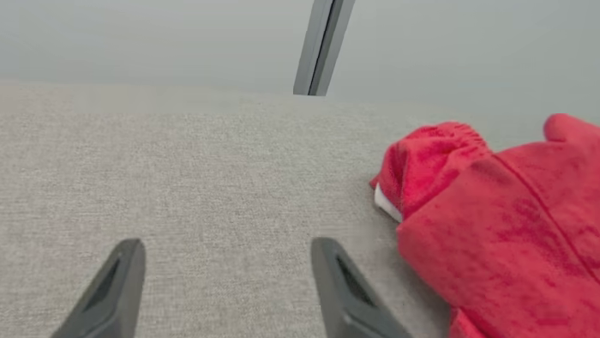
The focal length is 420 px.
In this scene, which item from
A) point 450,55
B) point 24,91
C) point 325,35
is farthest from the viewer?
point 450,55

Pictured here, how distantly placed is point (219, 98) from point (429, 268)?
0.244 m

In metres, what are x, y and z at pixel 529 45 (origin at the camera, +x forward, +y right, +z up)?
(0.807, 0.391, 0.210)

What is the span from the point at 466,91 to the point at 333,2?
31.3 centimetres

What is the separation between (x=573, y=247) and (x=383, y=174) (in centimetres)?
10.1

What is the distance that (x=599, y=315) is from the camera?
0.529ft

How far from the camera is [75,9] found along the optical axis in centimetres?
54.7

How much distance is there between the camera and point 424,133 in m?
0.248

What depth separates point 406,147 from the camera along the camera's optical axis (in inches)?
9.30

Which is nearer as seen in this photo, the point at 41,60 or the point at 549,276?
the point at 549,276

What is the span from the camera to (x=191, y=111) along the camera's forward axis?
33.3 cm

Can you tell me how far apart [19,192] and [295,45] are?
21.19 inches

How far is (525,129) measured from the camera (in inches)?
17.73

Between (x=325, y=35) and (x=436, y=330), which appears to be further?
(x=325, y=35)

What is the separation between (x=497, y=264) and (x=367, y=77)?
0.622 metres

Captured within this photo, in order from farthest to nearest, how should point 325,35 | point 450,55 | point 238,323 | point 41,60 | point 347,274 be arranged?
point 450,55 → point 325,35 → point 41,60 → point 238,323 → point 347,274

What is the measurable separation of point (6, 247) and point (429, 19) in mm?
707

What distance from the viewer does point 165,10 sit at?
58.7cm

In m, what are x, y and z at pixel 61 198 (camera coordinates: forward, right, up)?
(0.205, -0.124, -0.015)

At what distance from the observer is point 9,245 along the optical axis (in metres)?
0.171

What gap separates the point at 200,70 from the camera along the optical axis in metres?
0.649

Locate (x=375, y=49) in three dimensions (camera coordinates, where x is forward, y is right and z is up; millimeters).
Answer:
(736, 119, 192)

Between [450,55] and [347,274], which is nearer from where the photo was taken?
[347,274]
